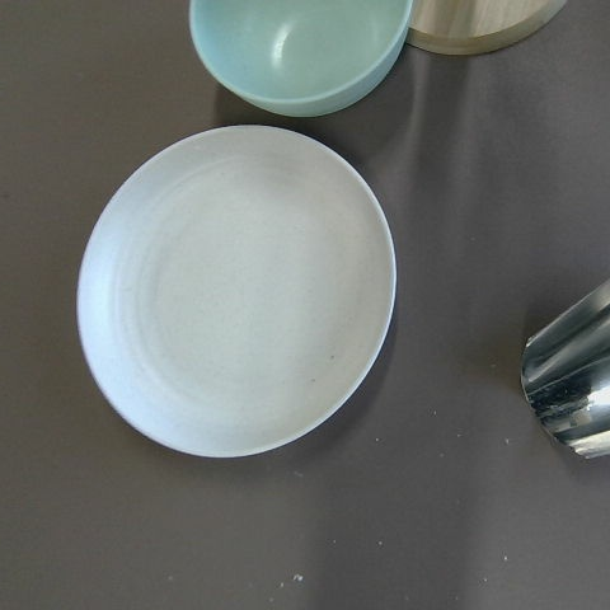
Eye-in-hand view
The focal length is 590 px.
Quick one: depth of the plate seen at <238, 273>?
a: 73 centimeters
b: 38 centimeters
b

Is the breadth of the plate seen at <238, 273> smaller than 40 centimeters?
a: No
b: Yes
b

